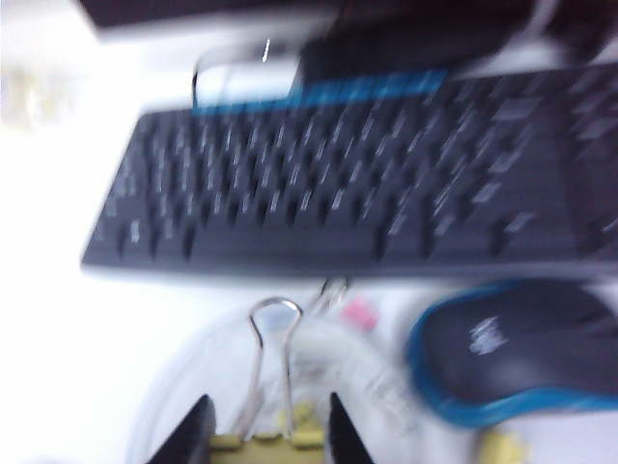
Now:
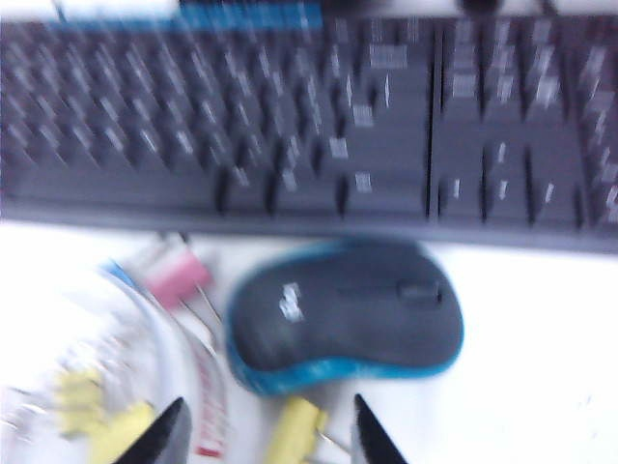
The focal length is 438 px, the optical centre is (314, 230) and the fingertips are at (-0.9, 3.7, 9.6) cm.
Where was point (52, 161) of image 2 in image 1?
[215, 224]
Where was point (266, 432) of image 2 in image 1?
out of view
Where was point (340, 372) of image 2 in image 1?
[547, 404]
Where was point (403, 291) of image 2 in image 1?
[588, 324]
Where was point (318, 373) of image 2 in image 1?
[528, 404]
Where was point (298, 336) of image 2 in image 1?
[505, 369]
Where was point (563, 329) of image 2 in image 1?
out of view
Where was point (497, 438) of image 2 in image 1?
out of view
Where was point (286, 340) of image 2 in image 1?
[495, 373]
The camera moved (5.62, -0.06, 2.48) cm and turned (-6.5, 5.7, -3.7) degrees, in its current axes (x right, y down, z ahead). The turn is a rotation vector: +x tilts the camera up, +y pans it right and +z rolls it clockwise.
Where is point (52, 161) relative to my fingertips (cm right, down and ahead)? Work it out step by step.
Same point in image 1: (215, 224)
Lens distortion: small
With the camera's turn undone = (215, 224) rotated by (6.5, -5.7, 3.7) degrees = (169, 165)
Parallax in x = 169 - 52 = 117 px
Pixels from centre = 169 - 314 = -145 px
Depth = (focal length * move right - pixels from centre * move ahead) / parallax = (438 * 5.62 - (-145) * 2.48) / 117 = (2461.56 - (-359.6)) / 117 = 2821.16 / 117 = 24.1 cm
Right of the camera ≈ -14.3 cm
Down from the camera ≈ -3.7 cm
From the fingertips = (right, down, depth) - fingertips = (-14.3, -3.7, 24.1) - (-0.9, 3.7, 9.6) = (-13.4, -7.4, 14.5) cm
If I closed now, would that point be between the fingertips? no
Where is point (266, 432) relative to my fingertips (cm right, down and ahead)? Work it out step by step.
Same point in image 1: out of view, so can't triangulate
Estimated depth ≈ 17.5 cm
Right of the camera = (x - centre x) * depth / focal length = (266 - 314) * 17.5 / 438 = -1.9 cm
Down from the camera = (y - centre y) * depth / focal length = (432 - 230) * 17.5 / 438 = 8.1 cm
From the fingertips = (right, down, depth) - fingertips = (-1.9, 8.1, 17.5) - (-0.9, 3.7, 9.6) = (-1.0, 4.4, 7.9) cm
If I closed now, would that point be between the fingertips? no
